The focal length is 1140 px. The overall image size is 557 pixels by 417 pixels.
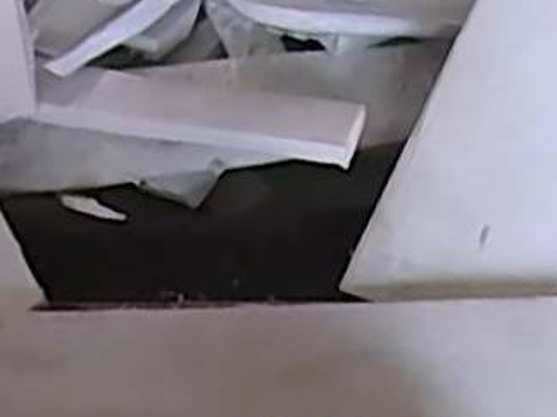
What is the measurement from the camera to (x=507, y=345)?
0.419 meters

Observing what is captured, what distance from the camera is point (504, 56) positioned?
0.457 meters

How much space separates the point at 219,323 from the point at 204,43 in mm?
179

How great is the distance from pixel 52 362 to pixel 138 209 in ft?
0.311

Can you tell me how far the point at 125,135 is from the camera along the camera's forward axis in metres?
0.487

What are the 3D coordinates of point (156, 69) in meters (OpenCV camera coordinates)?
(-0.056, -0.063, 0.514)

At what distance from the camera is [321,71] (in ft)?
1.644

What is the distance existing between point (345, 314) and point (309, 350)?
1.9 cm

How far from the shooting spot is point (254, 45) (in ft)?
1.745

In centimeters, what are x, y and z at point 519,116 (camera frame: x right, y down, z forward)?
(9.5, -3.6, 45.4)

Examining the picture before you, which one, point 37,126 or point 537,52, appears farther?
point 37,126

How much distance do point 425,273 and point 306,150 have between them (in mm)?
70

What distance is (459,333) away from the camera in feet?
1.382

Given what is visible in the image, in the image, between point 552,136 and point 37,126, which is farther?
point 37,126

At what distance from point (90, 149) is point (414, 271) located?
15.2 centimetres

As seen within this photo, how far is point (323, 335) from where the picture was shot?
420mm

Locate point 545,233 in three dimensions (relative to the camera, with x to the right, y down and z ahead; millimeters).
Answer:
(103, 10, 446)

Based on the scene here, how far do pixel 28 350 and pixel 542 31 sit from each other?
237 millimetres

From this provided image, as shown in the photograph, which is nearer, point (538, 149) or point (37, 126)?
point (538, 149)

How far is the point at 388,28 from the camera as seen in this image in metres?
0.485

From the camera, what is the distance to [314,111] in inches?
18.77
